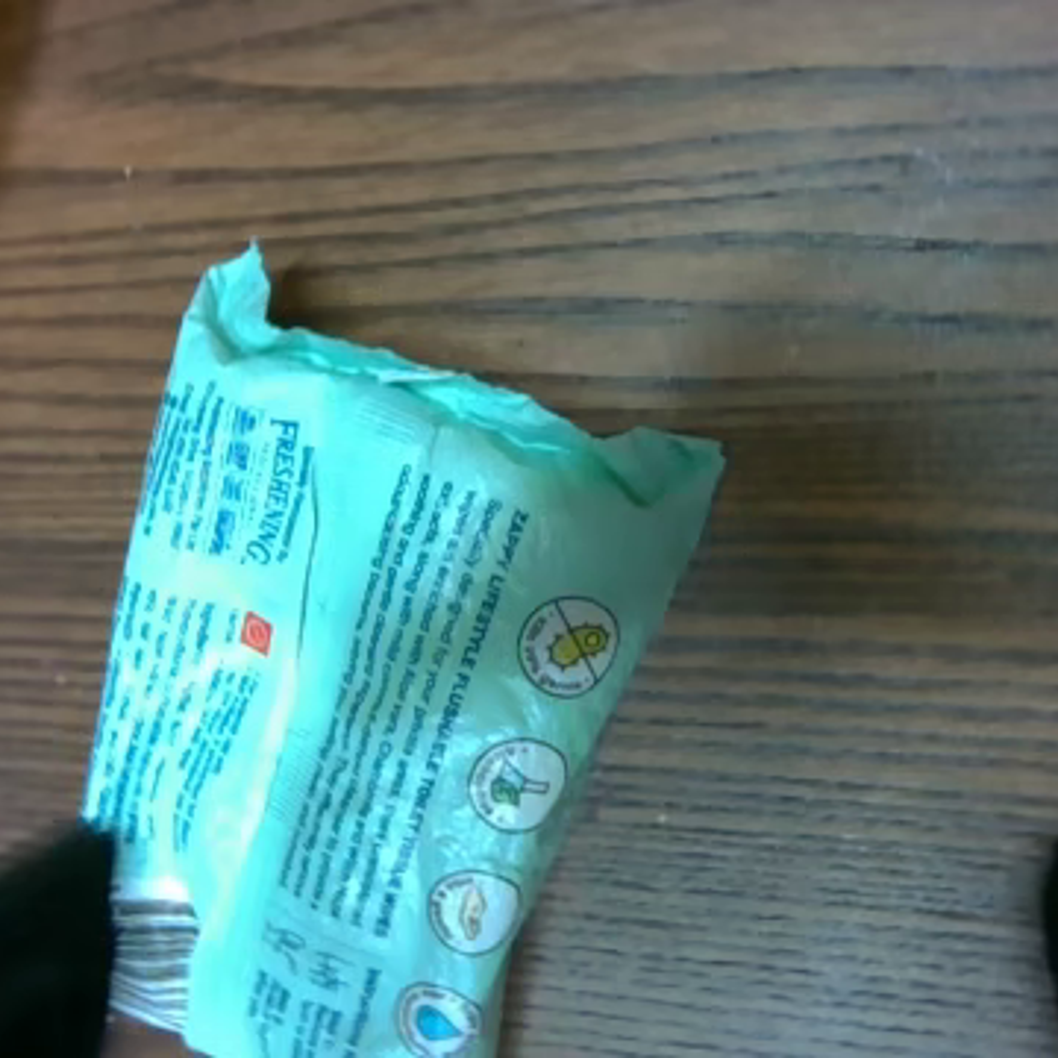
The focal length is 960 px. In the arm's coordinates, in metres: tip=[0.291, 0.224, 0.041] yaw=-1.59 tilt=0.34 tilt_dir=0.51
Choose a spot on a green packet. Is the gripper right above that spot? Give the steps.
Green packet: pixel (412, 548)
Where the gripper would land: (668, 709)
Error right in the image ≈ -0.029 m
Error up in the image ≈ 0.028 m
Image right, in the arm's axes = (cos(yaw), sin(yaw)) = (cos(-1.59), sin(-1.59)) = (-0.019, -1.000)
Image up, in the arm's axes = (-sin(yaw), cos(yaw)) = (1.000, -0.019)
Move = error right · image right + error up · image up = -0.029 · (-0.019, -1.000) + 0.028 · (1.000, -0.019) = (0.029, 0.028) m
Goal = tip + move = (0.291, 0.224) + (0.029, 0.028) = (0.320, 0.252) m
Distance to move = √(0.029² + 0.028²) = 0.040 m
Lined up (within 0.02 m)? 0.040 ≥ 0.02, so no
